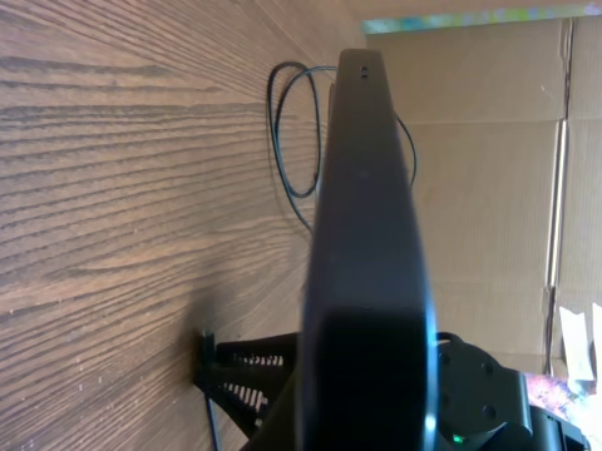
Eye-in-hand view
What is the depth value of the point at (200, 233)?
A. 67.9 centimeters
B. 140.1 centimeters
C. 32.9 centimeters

C. 32.9 centimeters

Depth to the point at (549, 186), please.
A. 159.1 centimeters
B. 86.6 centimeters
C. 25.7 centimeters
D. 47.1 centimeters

B. 86.6 centimeters

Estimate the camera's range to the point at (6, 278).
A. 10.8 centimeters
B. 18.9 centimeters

B. 18.9 centimeters

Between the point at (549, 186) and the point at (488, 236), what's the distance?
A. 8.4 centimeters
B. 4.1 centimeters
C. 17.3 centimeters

C. 17.3 centimeters

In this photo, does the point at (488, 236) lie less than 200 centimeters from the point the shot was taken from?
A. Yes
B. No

A. Yes

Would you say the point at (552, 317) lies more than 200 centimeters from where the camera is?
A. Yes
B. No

B. No

